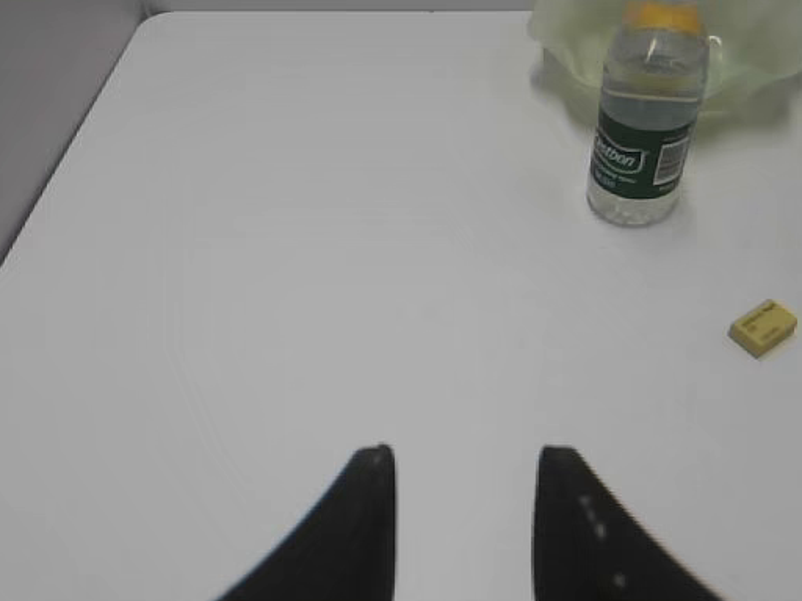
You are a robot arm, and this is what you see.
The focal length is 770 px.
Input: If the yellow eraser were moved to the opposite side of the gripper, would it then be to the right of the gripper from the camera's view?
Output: no
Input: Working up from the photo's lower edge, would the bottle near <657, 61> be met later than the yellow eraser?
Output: yes
